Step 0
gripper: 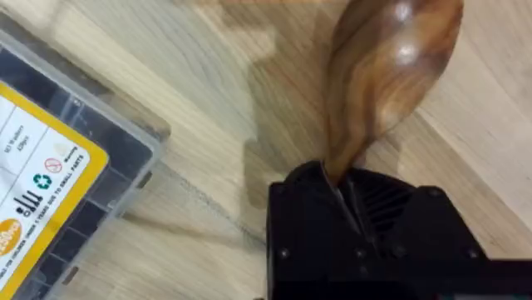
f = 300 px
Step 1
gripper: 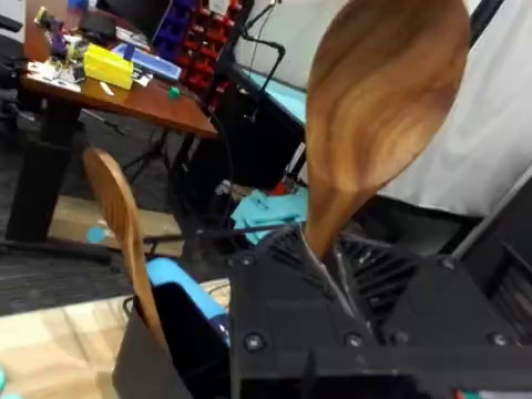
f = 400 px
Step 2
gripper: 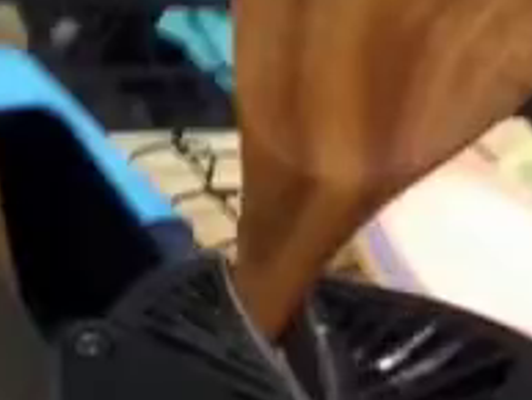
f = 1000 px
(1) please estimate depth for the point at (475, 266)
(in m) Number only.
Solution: 0.579
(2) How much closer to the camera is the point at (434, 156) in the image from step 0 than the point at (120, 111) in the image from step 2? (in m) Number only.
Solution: 1.841
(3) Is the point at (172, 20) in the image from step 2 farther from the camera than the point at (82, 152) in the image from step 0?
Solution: yes
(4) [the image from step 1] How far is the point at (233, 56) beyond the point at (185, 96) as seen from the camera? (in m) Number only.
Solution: 0.828
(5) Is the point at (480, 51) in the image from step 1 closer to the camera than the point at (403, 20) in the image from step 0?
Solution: no
